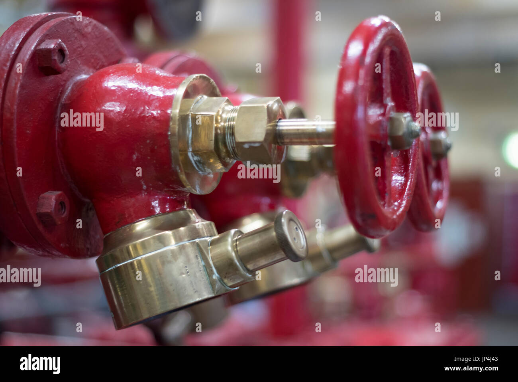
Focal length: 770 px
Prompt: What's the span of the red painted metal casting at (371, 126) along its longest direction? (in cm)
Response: 15.3cm

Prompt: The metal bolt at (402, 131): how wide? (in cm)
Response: 2.7cm

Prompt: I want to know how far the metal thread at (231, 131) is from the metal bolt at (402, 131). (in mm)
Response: 128mm

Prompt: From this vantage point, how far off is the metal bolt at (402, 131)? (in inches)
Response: 21.9in

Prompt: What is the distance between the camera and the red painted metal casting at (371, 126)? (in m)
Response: 0.548m

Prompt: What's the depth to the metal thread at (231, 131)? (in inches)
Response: 23.0in

